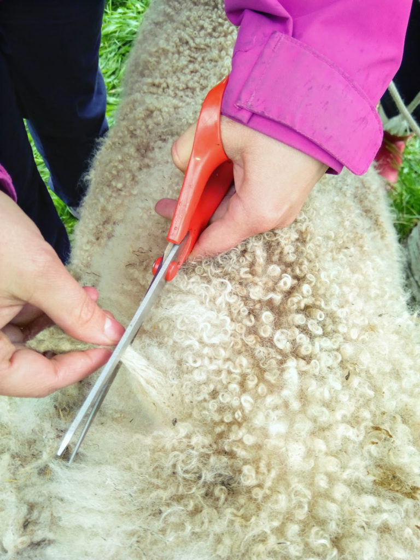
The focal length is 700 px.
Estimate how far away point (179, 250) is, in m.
0.36
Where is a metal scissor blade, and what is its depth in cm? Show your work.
Location: (117, 354)
Edges: (60, 456), (185, 239)
Apparent size = √((185 − 60)² + (456 − 239)²) = 250 px
True size ≈ 12.2 cm
Depth = focal length × true size / apparent size = 700 × 12.2 / 250 = 34.2 cm
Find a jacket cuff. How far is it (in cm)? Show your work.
Location: (303, 103)
Edges: (233, 59), (377, 149)
Apparent size = √((377 − 233)² + (149 − 59)²) = 170 px
True size ≈ 8.2 cm
Depth = focal length × true size / apparent size = 700 × 8.2 / 170 = 33.8 cm
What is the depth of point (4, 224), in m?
0.32
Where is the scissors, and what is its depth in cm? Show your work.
Location: (180, 245)
Edges: (70, 460), (227, 79)
Apparent size = √((227 − 70)² + (460 − 79)²) = 412 px
True size ≈ 20.8 cm
Depth = focal length × true size / apparent size = 700 × 20.8 / 412 = 35.3 cm
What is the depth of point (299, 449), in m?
0.33
